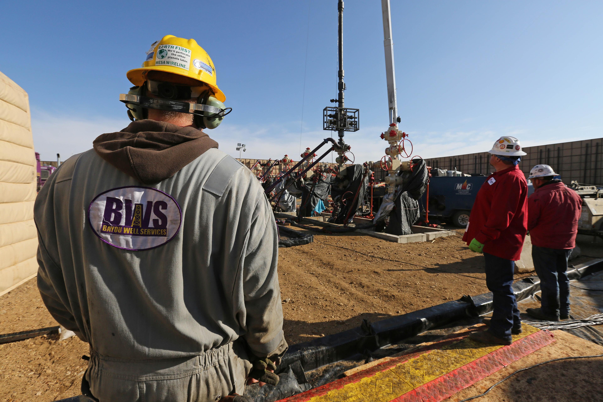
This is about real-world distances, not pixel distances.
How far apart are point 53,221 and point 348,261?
5.62 meters

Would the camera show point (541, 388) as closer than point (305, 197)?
Yes

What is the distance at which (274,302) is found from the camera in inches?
45.6

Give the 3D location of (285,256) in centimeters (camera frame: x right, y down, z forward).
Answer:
(-38, 131, 661)

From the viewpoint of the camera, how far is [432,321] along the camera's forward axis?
2.98 meters

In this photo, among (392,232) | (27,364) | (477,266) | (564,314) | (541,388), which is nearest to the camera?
(541,388)

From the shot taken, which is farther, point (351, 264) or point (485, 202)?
point (351, 264)

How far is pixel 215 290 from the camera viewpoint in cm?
105

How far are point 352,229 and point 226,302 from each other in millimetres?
8683

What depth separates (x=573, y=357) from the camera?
240 cm

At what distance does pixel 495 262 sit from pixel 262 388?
7.93 feet

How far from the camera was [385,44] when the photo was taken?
1594cm

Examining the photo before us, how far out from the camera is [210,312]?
3.43 feet

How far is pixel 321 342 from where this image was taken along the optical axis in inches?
100

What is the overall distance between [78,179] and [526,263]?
684 centimetres

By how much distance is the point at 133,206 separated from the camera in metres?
0.96

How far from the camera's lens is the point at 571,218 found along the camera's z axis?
3418mm

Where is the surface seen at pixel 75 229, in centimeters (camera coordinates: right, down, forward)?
(-81, 10, 100)

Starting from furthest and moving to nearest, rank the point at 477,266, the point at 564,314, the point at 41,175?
the point at 41,175
the point at 477,266
the point at 564,314

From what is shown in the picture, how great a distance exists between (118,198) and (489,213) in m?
3.08

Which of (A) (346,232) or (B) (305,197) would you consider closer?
(A) (346,232)

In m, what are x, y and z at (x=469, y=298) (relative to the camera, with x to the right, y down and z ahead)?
(2.01, 1.17, 3.34)

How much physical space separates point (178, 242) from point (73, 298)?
536 millimetres
